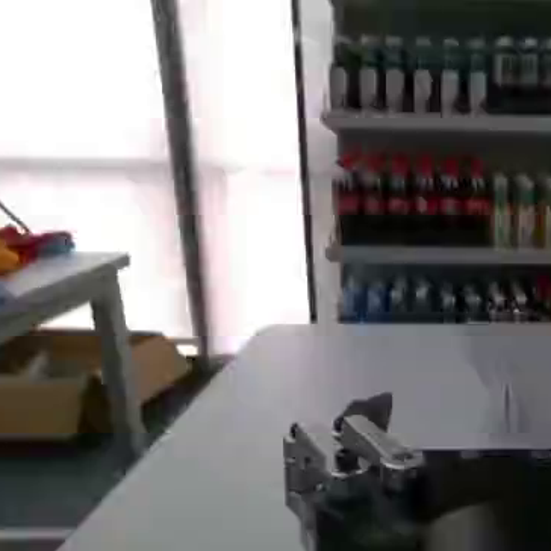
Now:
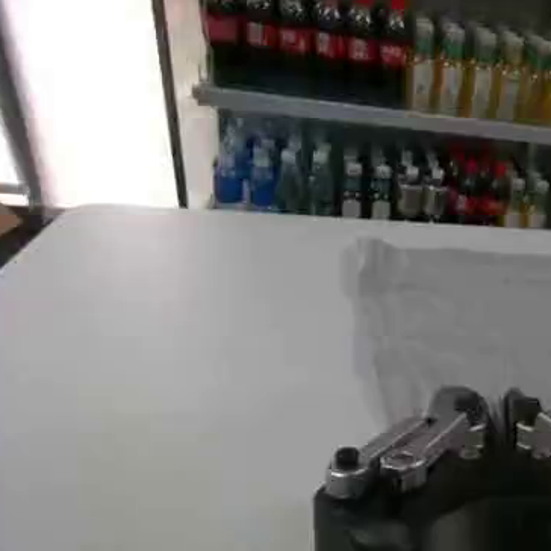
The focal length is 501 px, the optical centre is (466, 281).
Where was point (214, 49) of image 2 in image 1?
[341, 219]
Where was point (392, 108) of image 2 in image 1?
[480, 248]
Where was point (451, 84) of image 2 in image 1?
[526, 224]
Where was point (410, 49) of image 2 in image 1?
[491, 200]
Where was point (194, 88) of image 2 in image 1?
[326, 250]
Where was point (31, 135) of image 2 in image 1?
[205, 299]
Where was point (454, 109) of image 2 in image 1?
[531, 244]
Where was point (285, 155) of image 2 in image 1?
[393, 294]
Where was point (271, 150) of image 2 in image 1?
[381, 292]
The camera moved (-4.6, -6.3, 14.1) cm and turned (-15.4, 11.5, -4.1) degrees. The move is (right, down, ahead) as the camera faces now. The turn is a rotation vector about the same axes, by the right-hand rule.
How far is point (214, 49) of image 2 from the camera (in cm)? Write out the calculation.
Match in image 1: (341, 219)
Lens distortion: small
Corrected for the turn = (341, 219) rotated by (15.4, -11.5, 4.1) degrees = (222, 48)
Disparity in x = 222 - 214 = 8 px, too small to triangulate
Depth by eye ≈ 105.2 cm
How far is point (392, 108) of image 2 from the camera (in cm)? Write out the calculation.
Match in image 1: (480, 248)
Lens distortion: small
Corrected for the turn = (480, 248) rotated by (15.4, -11.5, 4.1) degrees = (384, 102)
Disparity in x = 384 - 392 = -8 px, too small to triangulate
Depth by eye ≈ 114.7 cm
